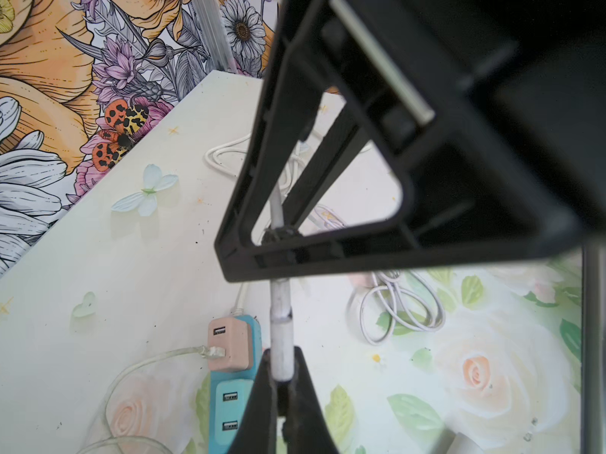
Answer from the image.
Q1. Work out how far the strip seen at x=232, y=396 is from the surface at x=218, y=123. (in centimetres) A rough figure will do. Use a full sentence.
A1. The distance of the strip seen at x=232, y=396 from the surface at x=218, y=123 is about 46 cm.

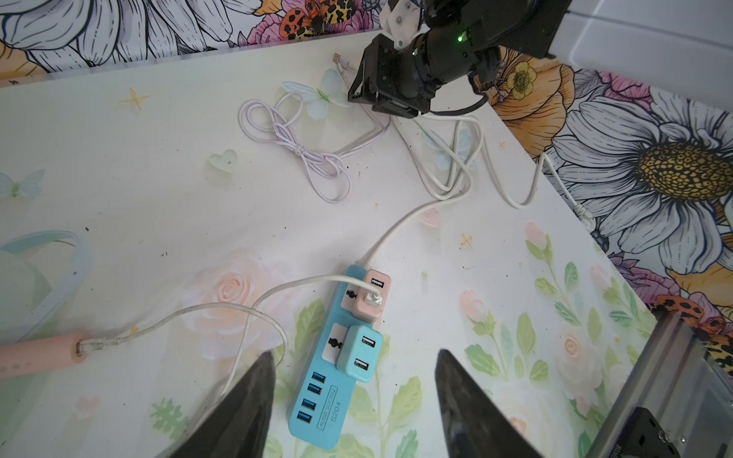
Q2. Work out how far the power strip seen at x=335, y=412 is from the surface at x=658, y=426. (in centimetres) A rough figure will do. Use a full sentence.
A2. The distance of the power strip seen at x=335, y=412 from the surface at x=658, y=426 is about 46 cm.

